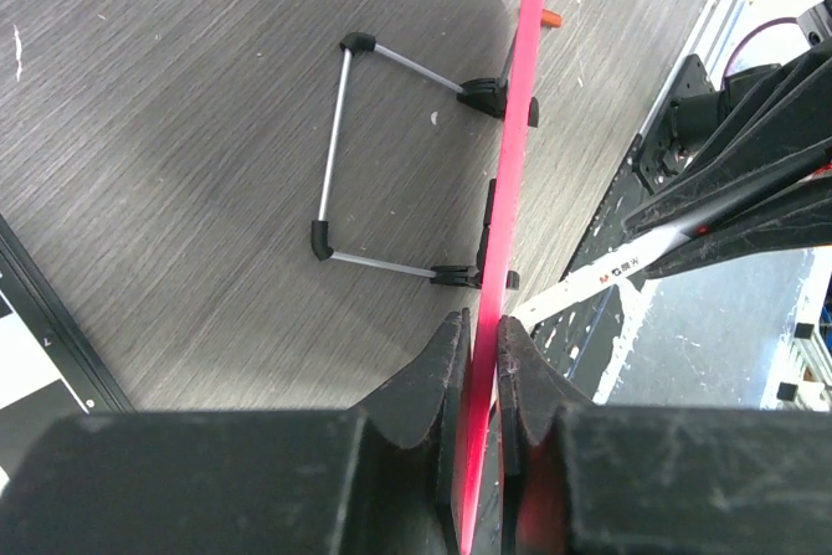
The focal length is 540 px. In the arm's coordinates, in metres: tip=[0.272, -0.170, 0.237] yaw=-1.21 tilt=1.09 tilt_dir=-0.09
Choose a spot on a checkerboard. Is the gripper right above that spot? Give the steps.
Checkerboard: at (37, 380)
Going straight down, the gripper lands at: (245, 304)
Offset right in the image ~ -0.096 m
Offset up in the image ~ -0.032 m
Image right, in the arm's axes = (cos(yaw), sin(yaw)) = (cos(-1.21), sin(-1.21)) = (0.353, -0.936)
Image up, in the arm's axes = (-sin(yaw), cos(yaw)) = (0.936, 0.353)
Move = offset right * image right + offset up * image up = -0.096 * (0.353, -0.936) + (-0.032) * (0.936, 0.353) = (-0.064, 0.079) m
New position = tip + move = (0.272, -0.170) + (-0.064, 0.079) = (0.208, -0.091) m
Length of the move = sqrt((-0.064)**2 + 0.079**2) = 0.102 m
Lined up (within 0.02 m)? 0.102 >= 0.02, so no
